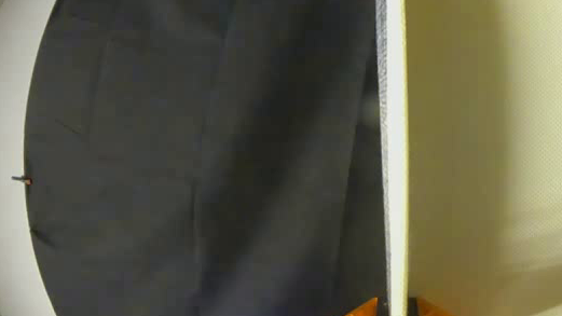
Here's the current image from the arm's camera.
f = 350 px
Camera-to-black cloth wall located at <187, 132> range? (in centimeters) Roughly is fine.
93
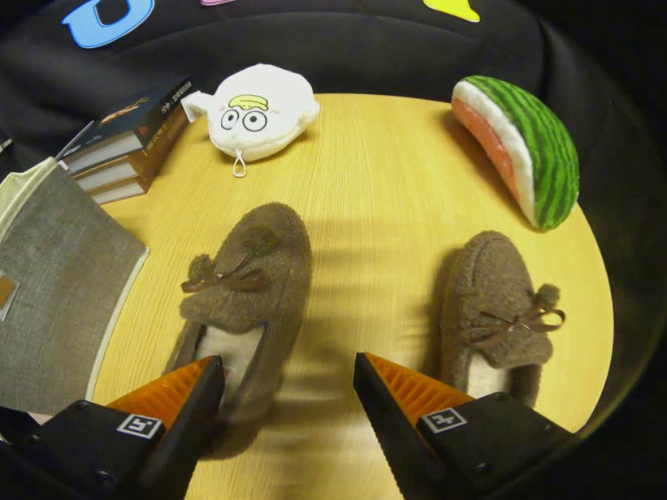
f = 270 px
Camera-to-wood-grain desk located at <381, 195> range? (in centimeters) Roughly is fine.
30
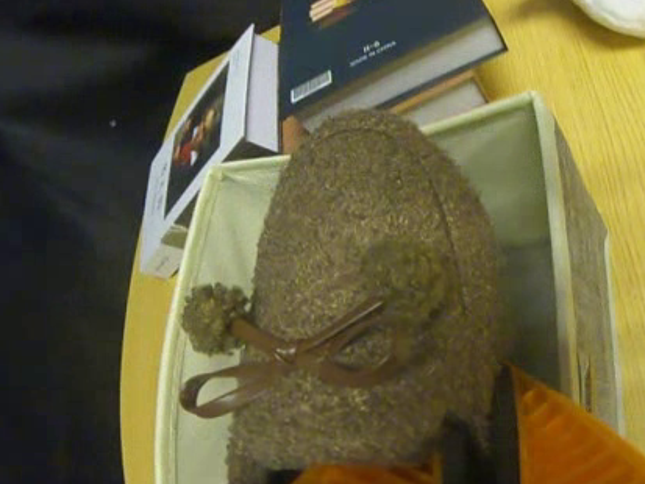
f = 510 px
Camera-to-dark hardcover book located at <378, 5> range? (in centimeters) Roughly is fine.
35
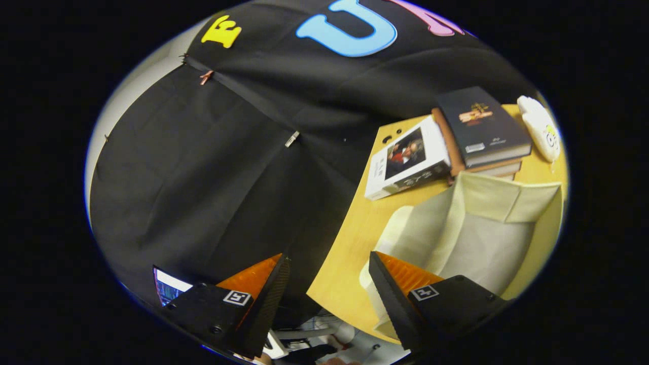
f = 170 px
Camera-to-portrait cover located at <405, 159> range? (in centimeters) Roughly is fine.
40
